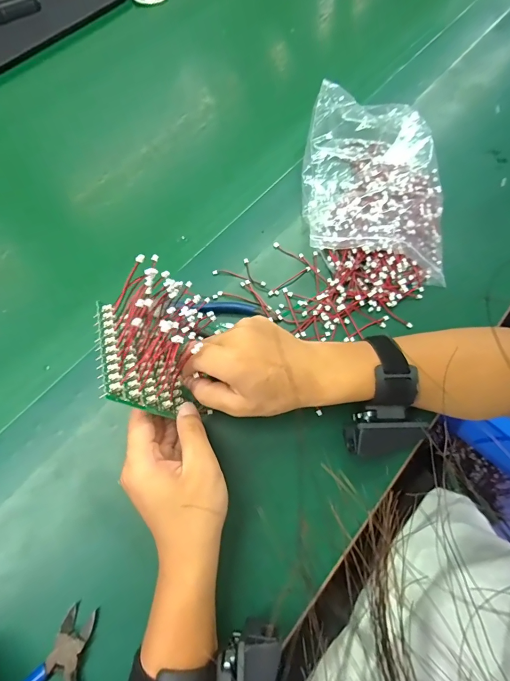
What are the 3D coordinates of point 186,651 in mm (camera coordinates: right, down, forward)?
(-44, 198, 231)

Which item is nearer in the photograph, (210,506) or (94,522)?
(210,506)

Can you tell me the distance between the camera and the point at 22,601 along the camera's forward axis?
0.945 feet

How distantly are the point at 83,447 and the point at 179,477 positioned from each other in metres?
0.12

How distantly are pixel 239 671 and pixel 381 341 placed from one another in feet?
0.86

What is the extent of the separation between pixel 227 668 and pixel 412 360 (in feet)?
0.92

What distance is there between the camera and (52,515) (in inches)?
12.09

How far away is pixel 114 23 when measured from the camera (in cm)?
55.3

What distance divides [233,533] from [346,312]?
23.6 centimetres

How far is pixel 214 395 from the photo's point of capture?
11.62 inches

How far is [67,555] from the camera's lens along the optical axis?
0.30 m

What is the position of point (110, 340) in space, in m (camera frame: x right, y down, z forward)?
(-0.104, 0.000, 0.260)

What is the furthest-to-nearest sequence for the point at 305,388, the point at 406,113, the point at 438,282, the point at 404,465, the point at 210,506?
the point at 406,113 > the point at 438,282 > the point at 404,465 > the point at 305,388 > the point at 210,506

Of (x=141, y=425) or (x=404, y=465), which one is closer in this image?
(x=141, y=425)

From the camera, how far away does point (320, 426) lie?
344mm

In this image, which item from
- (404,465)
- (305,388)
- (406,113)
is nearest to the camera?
(305,388)

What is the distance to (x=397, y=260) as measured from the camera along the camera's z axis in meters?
0.39

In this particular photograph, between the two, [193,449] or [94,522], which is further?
[94,522]

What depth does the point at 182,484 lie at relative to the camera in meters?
0.25

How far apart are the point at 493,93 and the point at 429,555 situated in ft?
2.01

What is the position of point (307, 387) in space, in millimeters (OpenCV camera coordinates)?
(41, 37, 285)

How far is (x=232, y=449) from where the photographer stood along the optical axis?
0.34 metres

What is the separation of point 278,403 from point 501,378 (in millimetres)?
208
